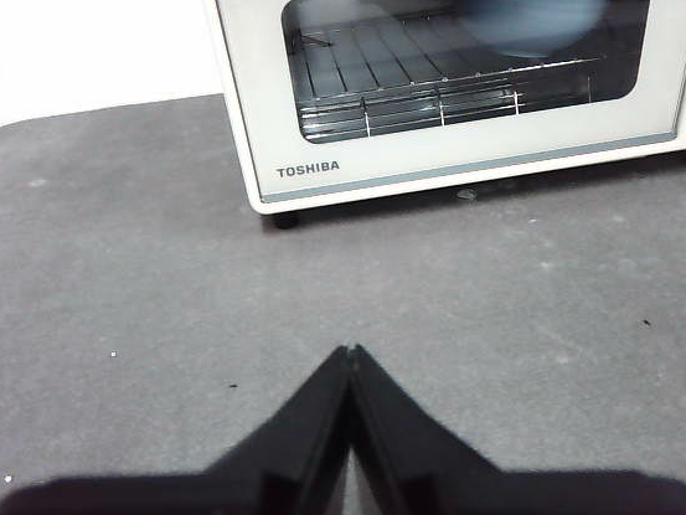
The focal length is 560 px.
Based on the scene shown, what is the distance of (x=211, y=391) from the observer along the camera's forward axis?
290 millimetres

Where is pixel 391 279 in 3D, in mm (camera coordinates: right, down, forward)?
(30, 14, 350)

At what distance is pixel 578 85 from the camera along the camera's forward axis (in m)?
0.36

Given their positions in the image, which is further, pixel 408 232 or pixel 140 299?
pixel 408 232

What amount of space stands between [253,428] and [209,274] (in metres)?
0.14

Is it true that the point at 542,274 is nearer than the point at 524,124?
Yes

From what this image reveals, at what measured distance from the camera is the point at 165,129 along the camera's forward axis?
0.63m

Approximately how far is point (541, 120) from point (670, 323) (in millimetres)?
154

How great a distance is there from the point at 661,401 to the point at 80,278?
0.36 metres

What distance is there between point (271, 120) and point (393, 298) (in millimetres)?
137

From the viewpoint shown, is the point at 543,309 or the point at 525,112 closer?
the point at 543,309

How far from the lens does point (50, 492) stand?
2.23 inches

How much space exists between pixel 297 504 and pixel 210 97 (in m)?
0.69

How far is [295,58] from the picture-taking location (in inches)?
13.36

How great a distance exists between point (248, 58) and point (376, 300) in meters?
0.16

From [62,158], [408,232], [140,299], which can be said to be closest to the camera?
[140,299]

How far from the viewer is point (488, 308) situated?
1.040 feet

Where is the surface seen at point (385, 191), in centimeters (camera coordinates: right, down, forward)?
(2.9, -4.6, 38.9)

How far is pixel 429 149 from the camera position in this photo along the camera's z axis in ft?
1.24

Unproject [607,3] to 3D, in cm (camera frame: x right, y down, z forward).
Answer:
(15.7, -15.2, 33.3)

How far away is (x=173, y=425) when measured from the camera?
27.4cm

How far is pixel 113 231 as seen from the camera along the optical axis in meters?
0.44

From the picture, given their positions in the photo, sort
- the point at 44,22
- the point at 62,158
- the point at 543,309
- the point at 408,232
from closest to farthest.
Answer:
the point at 543,309 < the point at 408,232 < the point at 62,158 < the point at 44,22
